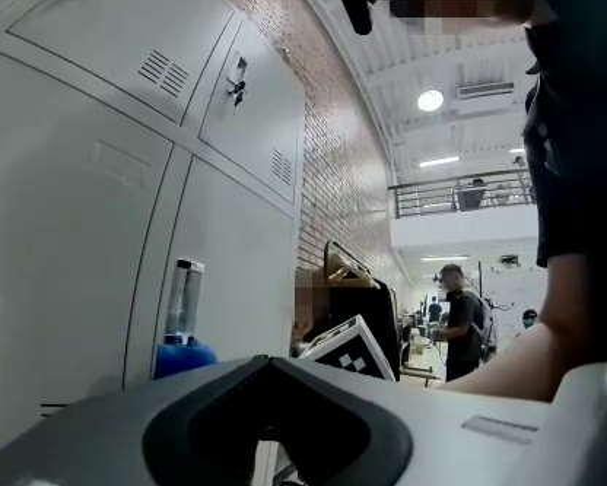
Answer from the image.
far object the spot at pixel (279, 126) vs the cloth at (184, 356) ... spot at pixel (279, 126)
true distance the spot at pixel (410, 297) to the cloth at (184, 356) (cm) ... 607
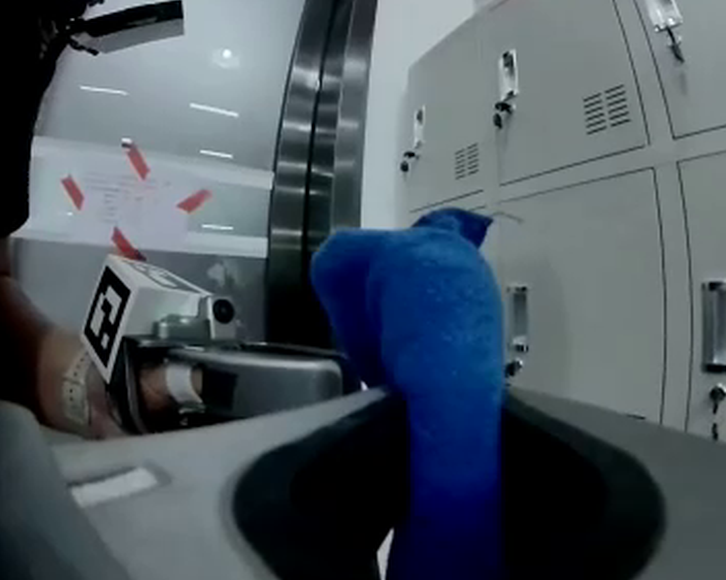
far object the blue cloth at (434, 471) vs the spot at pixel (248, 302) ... spot at pixel (248, 302)
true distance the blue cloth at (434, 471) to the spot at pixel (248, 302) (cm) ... 83
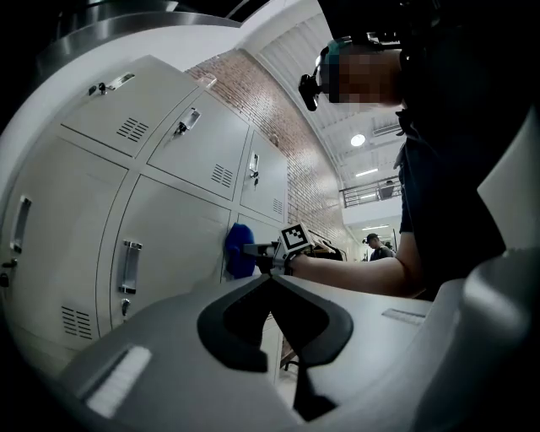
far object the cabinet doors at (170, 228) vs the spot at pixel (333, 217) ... spot at pixel (333, 217)
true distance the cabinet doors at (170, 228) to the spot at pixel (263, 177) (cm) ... 41
